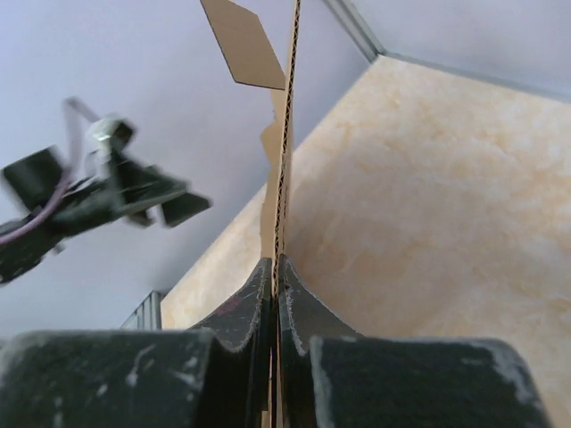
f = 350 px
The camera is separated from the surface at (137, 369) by 0.031 meters.
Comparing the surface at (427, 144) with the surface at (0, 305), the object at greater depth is the surface at (0, 305).
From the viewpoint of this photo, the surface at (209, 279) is 0.695 meters away.
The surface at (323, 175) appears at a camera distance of 0.605 meters.
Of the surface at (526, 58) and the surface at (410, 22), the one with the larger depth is the surface at (410, 22).
